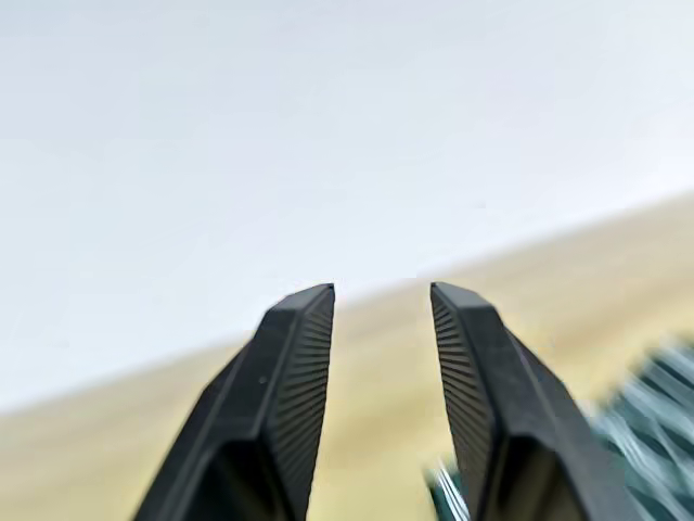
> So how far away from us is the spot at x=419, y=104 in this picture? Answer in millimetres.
503mm
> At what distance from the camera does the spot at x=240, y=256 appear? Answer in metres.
0.508m
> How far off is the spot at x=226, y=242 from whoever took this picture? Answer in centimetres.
49.5cm
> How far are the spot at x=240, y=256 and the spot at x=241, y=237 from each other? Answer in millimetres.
31mm
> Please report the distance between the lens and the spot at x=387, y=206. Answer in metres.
0.551m
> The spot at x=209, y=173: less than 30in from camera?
yes
